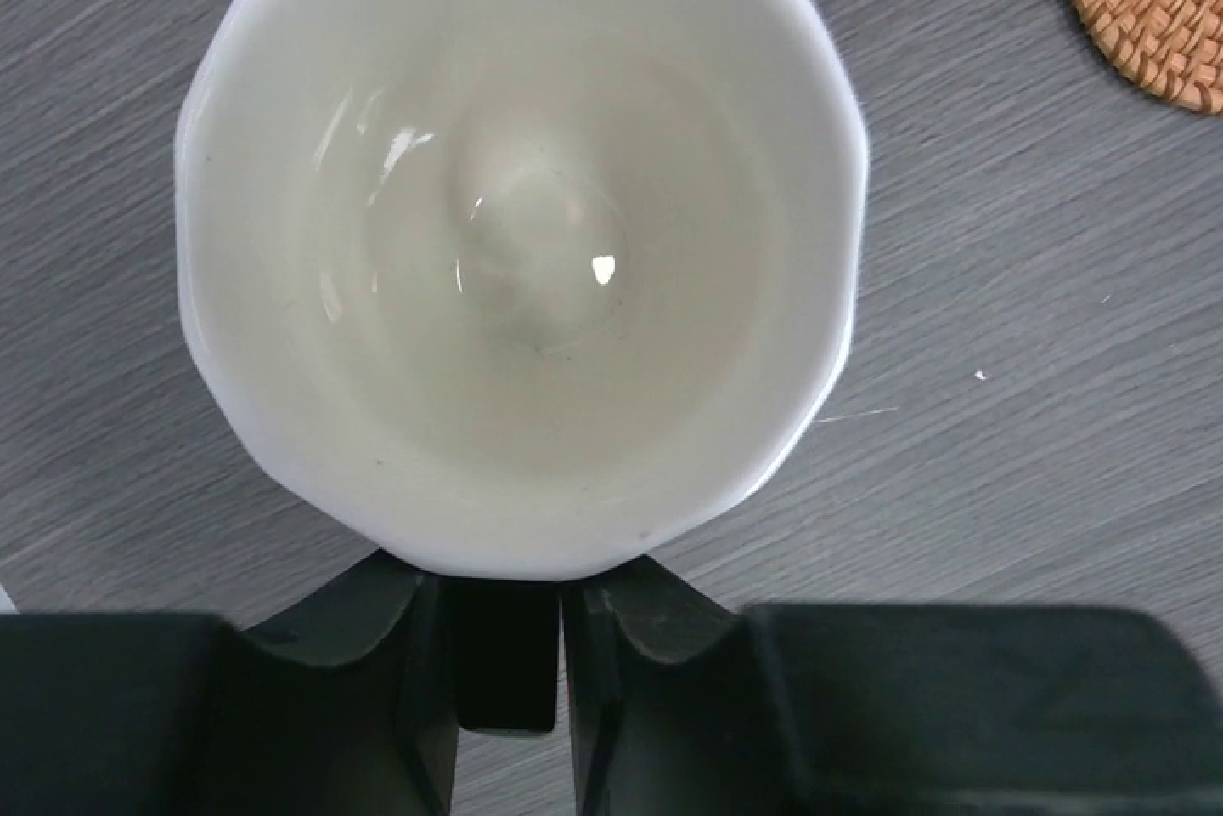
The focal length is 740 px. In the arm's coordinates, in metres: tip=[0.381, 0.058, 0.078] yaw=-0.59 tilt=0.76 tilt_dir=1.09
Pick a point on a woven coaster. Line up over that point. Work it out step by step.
Woven coaster: pixel (1174, 41)
Spot straight below the gripper: (513, 500)
Gap right in the image ≈ 0.156 m
Gap up in the image ≈ 0.105 m
Image right, in the arm's axes = (cos(yaw), sin(yaw)) = (cos(-0.59), sin(-0.59)) = (0.831, -0.556)
Image up, in the arm's axes = (-sin(yaw), cos(yaw)) = (0.556, 0.831)
Move = gap right × image right + gap up × image up = 0.156 × (0.831, -0.556) + 0.105 × (0.556, 0.831) = (0.188, 0.001) m
New position = tip + move = (0.381, 0.058) + (0.188, 0.001) = (0.569, 0.059) m
Distance to move = √(0.188² + 0.001²) = 0.188 m
Lined up before the move (within 0.02 m)? 0.188 ≥ 0.02, so no
